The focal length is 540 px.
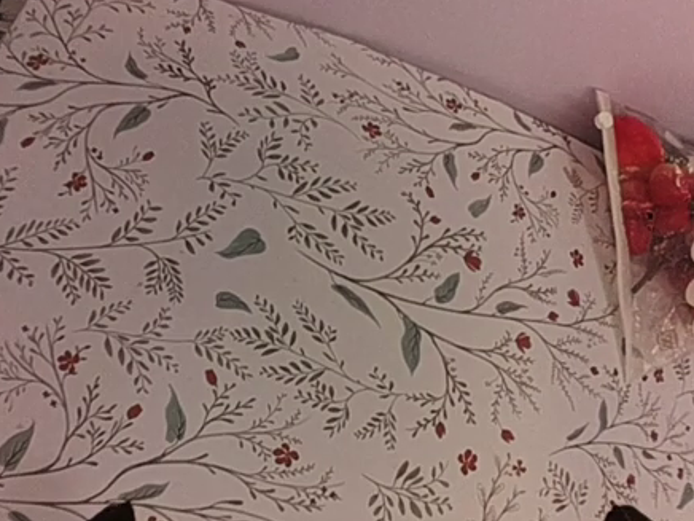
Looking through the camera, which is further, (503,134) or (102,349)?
(503,134)

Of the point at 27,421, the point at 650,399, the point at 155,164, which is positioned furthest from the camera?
the point at 650,399

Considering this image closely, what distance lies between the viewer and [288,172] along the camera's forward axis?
374mm

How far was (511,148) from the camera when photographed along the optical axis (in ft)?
1.53

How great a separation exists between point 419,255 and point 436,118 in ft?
0.43

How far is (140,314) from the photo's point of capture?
12.03 inches

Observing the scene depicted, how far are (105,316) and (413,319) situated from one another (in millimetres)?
201

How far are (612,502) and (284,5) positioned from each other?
49.4 centimetres

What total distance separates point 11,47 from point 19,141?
0.09 m

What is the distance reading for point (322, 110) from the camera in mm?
404

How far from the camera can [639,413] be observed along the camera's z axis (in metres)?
0.42

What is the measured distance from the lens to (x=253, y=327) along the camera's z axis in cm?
32.8

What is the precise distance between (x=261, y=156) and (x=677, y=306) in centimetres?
38.4

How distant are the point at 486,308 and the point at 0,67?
40.1 centimetres

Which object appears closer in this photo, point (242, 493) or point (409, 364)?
point (242, 493)

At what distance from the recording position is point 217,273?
0.33 metres

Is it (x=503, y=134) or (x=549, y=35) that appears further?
(x=503, y=134)

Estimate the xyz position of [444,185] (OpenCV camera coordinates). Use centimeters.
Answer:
(7.7, -5.9, 42.2)

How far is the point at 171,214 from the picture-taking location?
0.33 m

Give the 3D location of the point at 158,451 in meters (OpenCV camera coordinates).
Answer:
(-0.108, 0.108, 0.283)

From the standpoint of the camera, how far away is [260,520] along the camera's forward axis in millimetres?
289

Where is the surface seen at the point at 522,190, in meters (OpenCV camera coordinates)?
(0.153, -0.061, 0.454)

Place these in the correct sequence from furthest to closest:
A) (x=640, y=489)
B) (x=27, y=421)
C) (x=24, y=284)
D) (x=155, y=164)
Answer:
(x=640, y=489) → (x=155, y=164) → (x=24, y=284) → (x=27, y=421)
